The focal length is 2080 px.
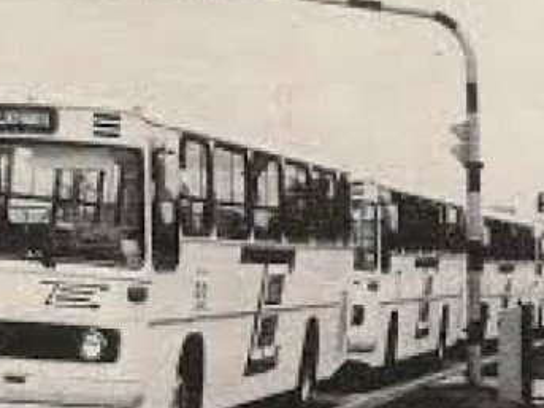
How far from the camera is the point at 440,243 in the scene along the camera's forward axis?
32.0 metres

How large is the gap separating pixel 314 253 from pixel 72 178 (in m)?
6.95

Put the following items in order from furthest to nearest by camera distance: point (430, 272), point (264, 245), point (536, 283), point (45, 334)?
1. point (536, 283)
2. point (430, 272)
3. point (264, 245)
4. point (45, 334)

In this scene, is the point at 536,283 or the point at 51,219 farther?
the point at 536,283

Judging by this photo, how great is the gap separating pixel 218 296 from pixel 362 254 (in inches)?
342

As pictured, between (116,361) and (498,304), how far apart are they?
996 inches

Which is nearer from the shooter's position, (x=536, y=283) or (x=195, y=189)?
(x=195, y=189)

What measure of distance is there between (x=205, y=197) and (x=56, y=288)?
2.54m

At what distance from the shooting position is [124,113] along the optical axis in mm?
14918

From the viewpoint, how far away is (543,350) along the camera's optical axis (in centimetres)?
3891

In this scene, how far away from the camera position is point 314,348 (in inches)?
857

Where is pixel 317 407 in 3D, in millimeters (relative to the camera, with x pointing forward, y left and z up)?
(23088, -511, -2254)

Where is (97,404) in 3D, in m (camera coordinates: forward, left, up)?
(14.47, 1.22, -1.39)

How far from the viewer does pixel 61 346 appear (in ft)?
47.6

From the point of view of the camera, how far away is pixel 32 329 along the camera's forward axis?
1451 centimetres

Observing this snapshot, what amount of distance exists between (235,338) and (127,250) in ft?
10.9

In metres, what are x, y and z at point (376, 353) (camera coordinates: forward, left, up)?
(26.69, -1.34, -1.91)

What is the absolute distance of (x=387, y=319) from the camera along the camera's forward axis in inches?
1084

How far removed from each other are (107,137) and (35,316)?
1.40 meters

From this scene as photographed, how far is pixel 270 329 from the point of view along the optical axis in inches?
766

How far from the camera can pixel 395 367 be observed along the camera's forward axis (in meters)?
31.5

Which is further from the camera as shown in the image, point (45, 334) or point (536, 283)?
point (536, 283)

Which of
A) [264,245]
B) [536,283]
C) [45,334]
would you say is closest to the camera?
[45,334]
